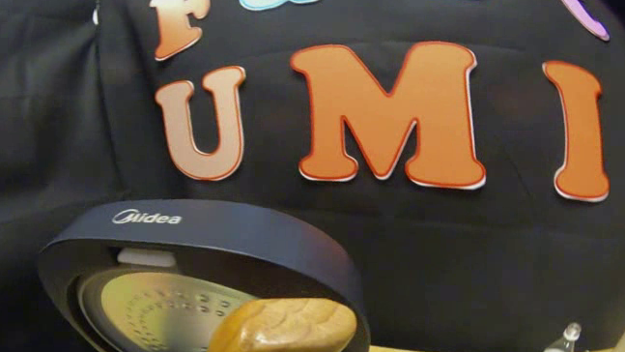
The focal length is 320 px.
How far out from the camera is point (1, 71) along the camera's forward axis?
1.734 feet

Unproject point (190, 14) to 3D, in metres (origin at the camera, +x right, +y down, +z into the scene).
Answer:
(-0.284, -0.519, 0.697)

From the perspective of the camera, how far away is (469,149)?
0.532m

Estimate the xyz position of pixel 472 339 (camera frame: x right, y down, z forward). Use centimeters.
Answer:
(39.0, 36.9, 53.0)

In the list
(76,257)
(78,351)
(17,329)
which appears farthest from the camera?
(78,351)

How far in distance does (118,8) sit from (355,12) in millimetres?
748

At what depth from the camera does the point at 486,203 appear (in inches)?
20.79

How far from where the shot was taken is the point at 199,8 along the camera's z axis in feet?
2.244

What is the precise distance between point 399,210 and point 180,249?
53.5 centimetres

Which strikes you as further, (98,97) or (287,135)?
(98,97)

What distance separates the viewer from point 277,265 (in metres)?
0.106

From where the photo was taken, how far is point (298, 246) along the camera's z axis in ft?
0.400

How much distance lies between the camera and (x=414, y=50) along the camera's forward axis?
0.546 m

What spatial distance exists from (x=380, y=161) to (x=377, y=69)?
206mm

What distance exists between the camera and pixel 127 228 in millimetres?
111

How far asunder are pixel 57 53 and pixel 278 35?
665mm

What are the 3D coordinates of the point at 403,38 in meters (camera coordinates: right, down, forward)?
(0.201, -0.314, 0.551)

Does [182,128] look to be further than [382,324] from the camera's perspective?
Yes

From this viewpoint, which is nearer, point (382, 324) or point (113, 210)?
point (113, 210)

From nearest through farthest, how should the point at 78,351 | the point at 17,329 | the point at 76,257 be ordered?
the point at 76,257
the point at 17,329
the point at 78,351

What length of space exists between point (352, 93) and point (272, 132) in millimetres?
197

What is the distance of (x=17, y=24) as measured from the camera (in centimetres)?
52.5

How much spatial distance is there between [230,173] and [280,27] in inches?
16.06
